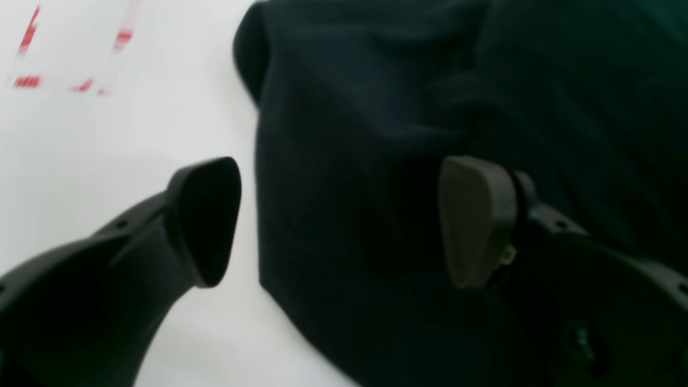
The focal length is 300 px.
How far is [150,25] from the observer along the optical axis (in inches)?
7.63

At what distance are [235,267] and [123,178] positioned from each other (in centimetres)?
8.5

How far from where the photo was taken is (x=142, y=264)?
6.8 cm

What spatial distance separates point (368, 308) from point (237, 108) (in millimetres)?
128

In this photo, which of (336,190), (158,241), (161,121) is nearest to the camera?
(158,241)

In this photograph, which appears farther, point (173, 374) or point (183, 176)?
point (173, 374)

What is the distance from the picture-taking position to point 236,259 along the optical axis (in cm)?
14.3

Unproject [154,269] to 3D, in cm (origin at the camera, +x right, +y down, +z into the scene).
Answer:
(-4.4, 1.8, 7.1)

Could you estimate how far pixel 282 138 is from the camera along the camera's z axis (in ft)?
0.449

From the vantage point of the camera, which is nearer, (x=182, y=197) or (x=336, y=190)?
(x=182, y=197)

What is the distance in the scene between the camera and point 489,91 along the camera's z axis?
132mm

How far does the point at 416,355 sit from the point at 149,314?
0.296ft

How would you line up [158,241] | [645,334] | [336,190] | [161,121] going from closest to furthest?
[645,334] → [158,241] → [336,190] → [161,121]

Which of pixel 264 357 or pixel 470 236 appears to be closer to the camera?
pixel 470 236

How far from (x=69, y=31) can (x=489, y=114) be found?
0.864 ft

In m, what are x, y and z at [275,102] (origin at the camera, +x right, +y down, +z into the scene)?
(-0.033, -0.044, 0.147)

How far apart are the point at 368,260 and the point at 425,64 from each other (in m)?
0.095

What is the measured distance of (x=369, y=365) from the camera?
0.116 metres

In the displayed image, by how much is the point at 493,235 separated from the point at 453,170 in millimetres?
24

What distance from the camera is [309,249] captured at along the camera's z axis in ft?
0.411

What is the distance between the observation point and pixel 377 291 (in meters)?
0.118

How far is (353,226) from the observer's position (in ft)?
0.405

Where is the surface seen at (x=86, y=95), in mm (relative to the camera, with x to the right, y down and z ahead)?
(-156, -59, 185)
